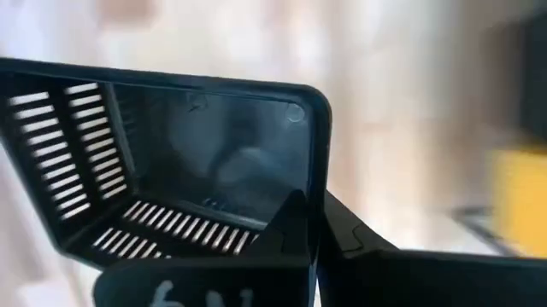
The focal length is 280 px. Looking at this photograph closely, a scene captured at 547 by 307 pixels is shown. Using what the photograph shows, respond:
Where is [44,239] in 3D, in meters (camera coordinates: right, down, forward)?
(-0.211, 0.077, 0.249)

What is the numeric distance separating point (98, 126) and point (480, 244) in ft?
1.367

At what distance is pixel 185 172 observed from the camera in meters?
0.178

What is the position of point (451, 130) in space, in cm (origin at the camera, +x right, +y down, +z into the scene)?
(18.2, -2.4, 28.8)

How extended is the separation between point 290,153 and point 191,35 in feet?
0.475

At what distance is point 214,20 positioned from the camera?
0.738 feet

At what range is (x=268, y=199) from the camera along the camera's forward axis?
166mm

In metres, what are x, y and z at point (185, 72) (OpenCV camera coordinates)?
(-0.076, -0.068, 0.231)

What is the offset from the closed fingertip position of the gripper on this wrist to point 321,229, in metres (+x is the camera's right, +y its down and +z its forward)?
(0.002, 0.003, -0.031)

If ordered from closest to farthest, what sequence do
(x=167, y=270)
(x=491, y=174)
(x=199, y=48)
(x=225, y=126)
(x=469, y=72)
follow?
(x=167, y=270)
(x=225, y=126)
(x=199, y=48)
(x=469, y=72)
(x=491, y=174)

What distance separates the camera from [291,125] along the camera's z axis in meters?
0.141

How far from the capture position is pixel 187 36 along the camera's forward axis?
8.84 inches

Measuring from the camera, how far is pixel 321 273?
0.080 m

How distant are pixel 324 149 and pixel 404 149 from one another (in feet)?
0.761

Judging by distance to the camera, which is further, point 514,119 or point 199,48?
point 514,119

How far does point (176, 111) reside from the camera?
0.534 ft

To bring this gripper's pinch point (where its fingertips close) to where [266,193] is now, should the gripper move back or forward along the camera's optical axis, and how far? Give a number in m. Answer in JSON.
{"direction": "forward", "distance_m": 0.056}

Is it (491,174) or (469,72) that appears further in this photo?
(491,174)

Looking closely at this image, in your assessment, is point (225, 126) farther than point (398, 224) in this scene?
No

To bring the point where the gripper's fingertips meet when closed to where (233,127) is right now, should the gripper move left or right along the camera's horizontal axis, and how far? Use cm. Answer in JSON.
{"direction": "left", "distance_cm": 3.5}

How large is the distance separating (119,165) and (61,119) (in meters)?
0.043

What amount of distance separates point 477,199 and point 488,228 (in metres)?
0.034

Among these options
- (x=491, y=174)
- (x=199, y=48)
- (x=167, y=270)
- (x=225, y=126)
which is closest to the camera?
(x=167, y=270)

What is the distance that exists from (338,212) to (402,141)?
0.752 ft

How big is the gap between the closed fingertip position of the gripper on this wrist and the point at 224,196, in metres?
0.080

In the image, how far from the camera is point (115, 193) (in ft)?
0.590

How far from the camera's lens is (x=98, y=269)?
5.77 inches
